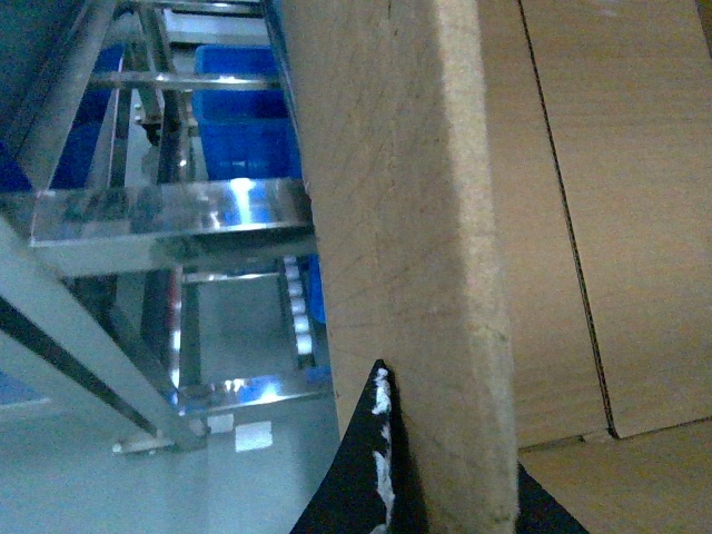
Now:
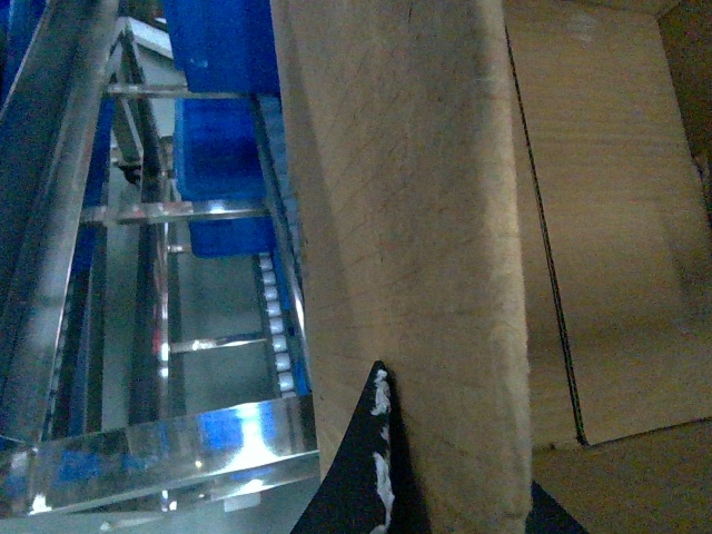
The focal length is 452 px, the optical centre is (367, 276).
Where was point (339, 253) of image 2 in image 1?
moved
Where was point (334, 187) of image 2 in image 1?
moved
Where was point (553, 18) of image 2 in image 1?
out of view
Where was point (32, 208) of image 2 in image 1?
[56, 53]
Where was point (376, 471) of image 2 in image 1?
on the gripper
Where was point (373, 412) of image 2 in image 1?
on the gripper
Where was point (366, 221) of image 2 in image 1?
moved
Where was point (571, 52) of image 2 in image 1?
out of view
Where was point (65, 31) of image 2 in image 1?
out of view
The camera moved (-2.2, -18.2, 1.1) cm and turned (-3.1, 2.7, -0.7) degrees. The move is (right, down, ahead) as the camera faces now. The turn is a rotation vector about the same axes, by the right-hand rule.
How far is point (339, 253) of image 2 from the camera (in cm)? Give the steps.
Same point in image 1: it moved, so can't triangulate
Depth ≈ 12.1 cm
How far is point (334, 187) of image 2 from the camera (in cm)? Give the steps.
Same point in image 1: it moved, so can't triangulate
Depth ≈ 11.8 cm
